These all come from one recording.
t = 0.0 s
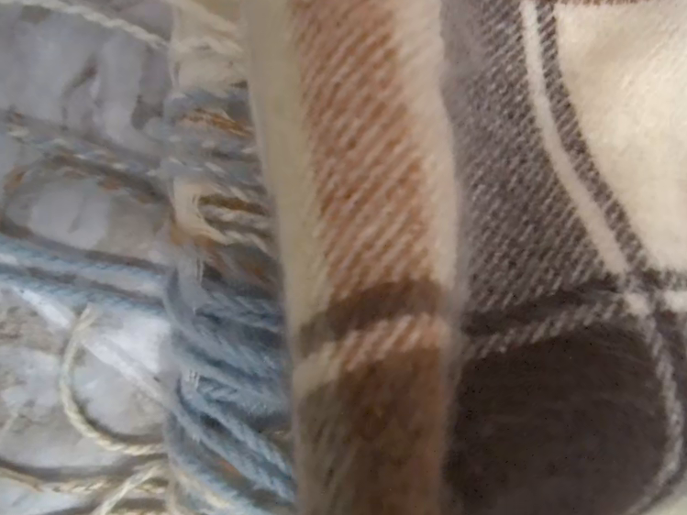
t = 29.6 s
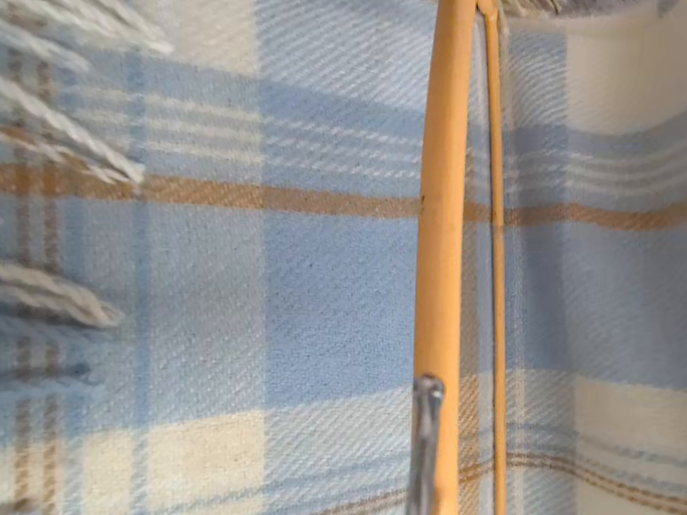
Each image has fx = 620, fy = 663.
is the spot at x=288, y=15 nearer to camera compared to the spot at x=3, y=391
no
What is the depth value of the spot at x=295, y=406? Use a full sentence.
From where the picture was taken, the spot at x=295, y=406 is about 18.3 centimeters away.
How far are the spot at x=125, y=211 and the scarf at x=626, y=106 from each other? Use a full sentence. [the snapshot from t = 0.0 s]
The 3D distance between the spot at x=125, y=211 and the scarf at x=626, y=106 comes to 14.1 centimeters.
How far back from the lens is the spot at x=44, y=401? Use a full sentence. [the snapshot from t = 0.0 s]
From where the picture was taken, the spot at x=44, y=401 is about 19.0 centimeters away.
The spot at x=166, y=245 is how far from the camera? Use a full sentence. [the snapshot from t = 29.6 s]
The camera sees the spot at x=166, y=245 at a depth of 16.7 centimeters.
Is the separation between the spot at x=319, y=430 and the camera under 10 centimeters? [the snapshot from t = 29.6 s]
no
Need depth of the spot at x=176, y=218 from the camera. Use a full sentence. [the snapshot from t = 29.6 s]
Along the camera's viewing axis, the spot at x=176, y=218 is 16.9 centimeters out.
